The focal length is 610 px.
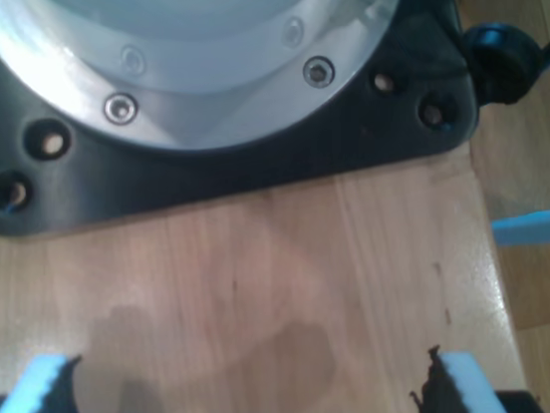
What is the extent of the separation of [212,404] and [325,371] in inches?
1.29

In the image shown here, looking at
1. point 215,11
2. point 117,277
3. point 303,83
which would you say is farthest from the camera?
point 117,277

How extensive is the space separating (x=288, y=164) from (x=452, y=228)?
5.4 cm

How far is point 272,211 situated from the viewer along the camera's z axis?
0.175 m

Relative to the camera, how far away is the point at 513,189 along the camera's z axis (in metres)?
0.977

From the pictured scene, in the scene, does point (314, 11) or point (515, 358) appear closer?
point (314, 11)

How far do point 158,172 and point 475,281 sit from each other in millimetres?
95

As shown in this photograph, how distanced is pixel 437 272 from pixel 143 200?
8.6cm

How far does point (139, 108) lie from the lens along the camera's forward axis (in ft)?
0.499

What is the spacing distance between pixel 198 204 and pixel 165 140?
0.082 ft

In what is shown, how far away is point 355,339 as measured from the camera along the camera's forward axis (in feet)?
0.571

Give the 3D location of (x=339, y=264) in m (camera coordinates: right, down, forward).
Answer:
(0.019, 0.017, 0.175)

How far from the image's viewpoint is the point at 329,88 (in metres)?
0.160

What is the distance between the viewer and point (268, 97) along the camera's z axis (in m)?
0.143

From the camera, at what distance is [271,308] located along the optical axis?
17.3cm

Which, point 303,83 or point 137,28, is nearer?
point 137,28

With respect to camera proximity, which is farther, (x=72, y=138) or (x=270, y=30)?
(x=72, y=138)

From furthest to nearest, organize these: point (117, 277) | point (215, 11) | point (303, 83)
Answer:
1. point (117, 277)
2. point (303, 83)
3. point (215, 11)

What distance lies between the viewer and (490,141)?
3.218ft

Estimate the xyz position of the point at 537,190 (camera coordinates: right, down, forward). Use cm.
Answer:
(41.5, -2.6, 97.6)

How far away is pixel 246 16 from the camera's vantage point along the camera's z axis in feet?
0.309

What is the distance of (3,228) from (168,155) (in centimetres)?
5.0

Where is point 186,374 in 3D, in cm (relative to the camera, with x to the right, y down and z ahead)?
(-2.5, 4.7, 17.0)
